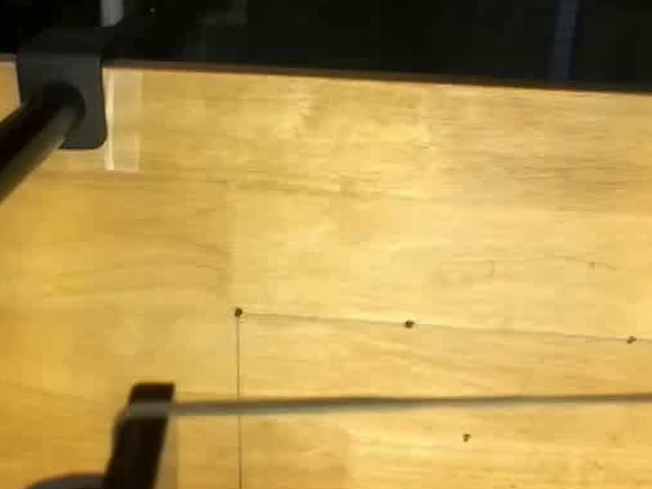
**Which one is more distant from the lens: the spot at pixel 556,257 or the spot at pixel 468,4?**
Seen from the camera, of the spot at pixel 556,257 and the spot at pixel 468,4 the further one is the spot at pixel 468,4.

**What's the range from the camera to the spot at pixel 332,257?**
The distance from the camera to the spot at pixel 332,257 is 21.8 inches.

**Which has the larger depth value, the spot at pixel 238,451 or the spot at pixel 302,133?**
Of the two, the spot at pixel 238,451 and the spot at pixel 302,133, the farther is the spot at pixel 238,451.

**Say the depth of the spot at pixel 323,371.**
Looking through the camera, the spot at pixel 323,371 is about 22.9 inches away.

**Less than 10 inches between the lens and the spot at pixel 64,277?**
No.

